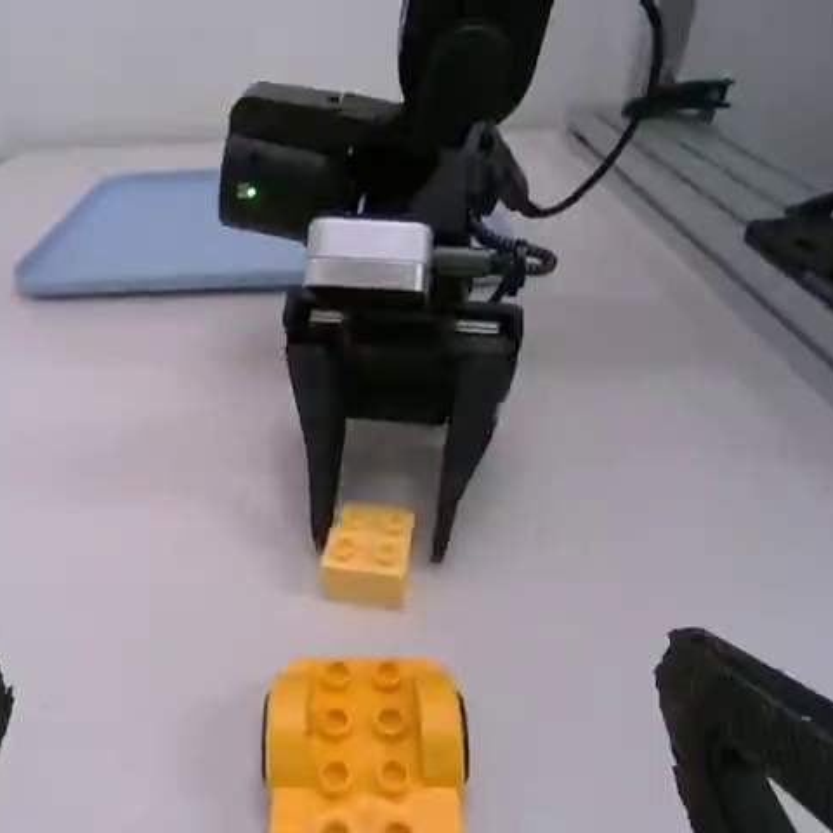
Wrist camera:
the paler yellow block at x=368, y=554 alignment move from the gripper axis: 14 mm to the right / 84 mm down
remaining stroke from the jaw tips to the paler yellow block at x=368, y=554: 137 mm
